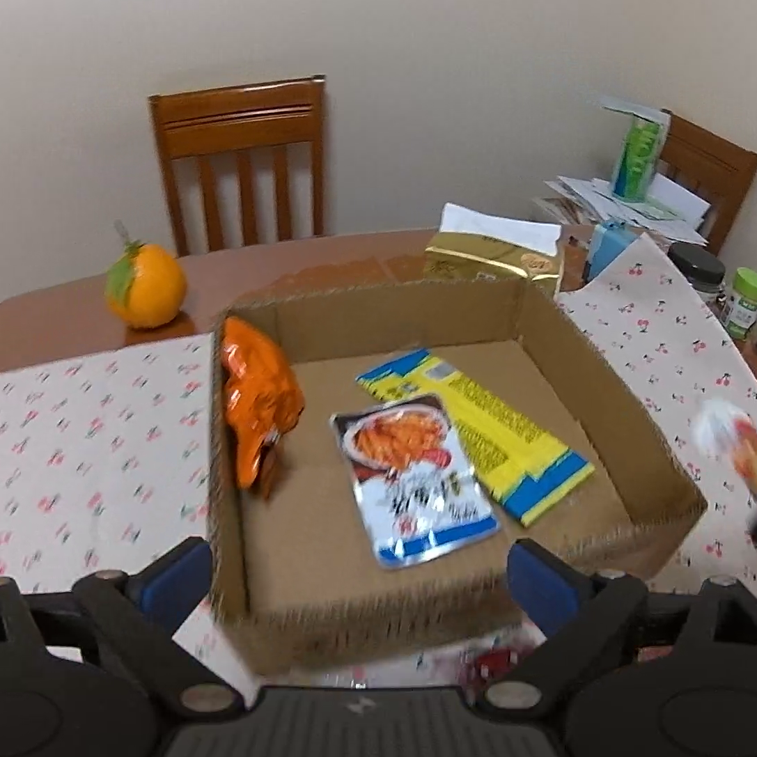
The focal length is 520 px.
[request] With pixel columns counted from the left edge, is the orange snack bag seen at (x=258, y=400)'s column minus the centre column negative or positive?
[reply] negative
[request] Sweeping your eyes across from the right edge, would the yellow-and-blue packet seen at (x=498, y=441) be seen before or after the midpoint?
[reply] before
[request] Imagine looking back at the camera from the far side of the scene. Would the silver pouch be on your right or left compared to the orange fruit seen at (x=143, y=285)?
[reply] left
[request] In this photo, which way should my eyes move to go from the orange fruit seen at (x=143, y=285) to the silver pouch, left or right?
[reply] right
